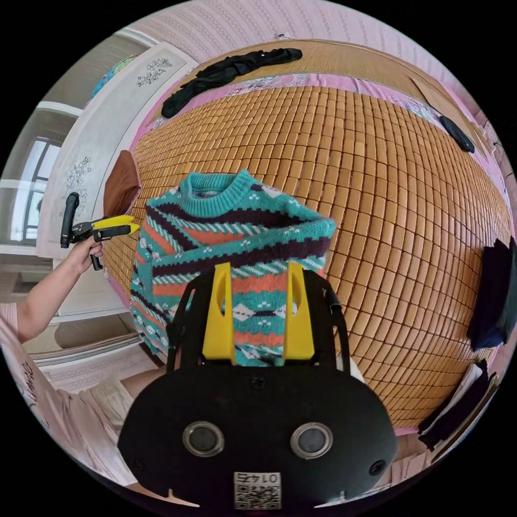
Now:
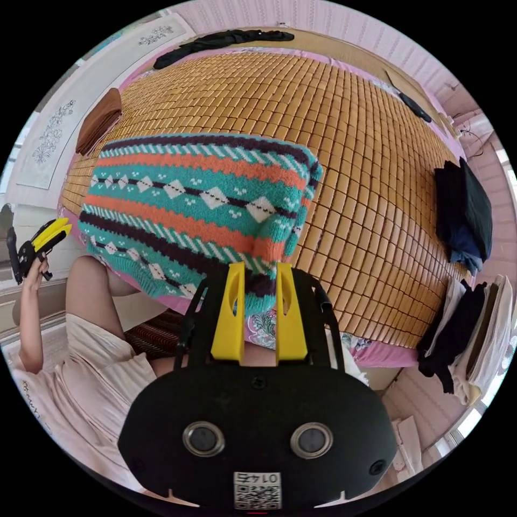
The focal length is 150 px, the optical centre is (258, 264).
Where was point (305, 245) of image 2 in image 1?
hidden
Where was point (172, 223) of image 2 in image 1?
hidden
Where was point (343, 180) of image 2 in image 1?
[373, 322]
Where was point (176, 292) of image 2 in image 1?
hidden
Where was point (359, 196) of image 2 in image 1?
[386, 335]
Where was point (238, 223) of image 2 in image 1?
hidden
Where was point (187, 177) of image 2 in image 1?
hidden
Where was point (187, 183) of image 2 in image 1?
hidden
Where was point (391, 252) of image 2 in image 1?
[404, 374]
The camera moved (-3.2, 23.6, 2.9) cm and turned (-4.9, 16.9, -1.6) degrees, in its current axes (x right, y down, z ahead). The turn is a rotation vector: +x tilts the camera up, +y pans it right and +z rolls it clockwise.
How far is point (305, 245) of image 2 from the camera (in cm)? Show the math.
In image 1: hidden, so can't triangulate
Depth ≈ 24.0 cm
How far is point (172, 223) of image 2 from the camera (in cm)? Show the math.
In image 1: hidden, so can't triangulate
Depth ≈ 20.9 cm
